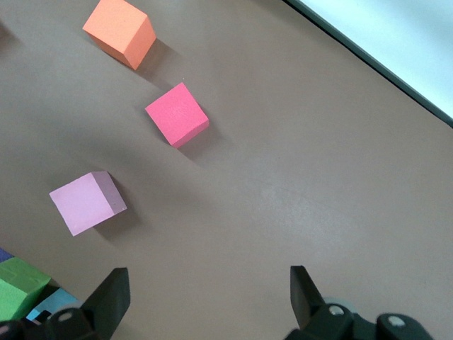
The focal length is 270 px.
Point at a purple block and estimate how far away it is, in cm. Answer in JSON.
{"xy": [88, 200], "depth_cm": 34.7}
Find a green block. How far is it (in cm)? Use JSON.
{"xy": [23, 282], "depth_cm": 36.7}
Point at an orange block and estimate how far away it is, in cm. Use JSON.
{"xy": [120, 28], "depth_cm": 34.7}
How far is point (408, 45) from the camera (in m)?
0.43
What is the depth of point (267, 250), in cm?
42.5
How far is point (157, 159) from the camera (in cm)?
41.2
